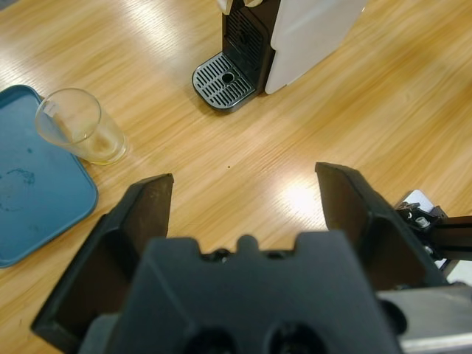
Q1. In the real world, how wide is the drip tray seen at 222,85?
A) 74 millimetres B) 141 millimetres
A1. A

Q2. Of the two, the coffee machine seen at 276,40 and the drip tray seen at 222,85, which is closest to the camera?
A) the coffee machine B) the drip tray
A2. A

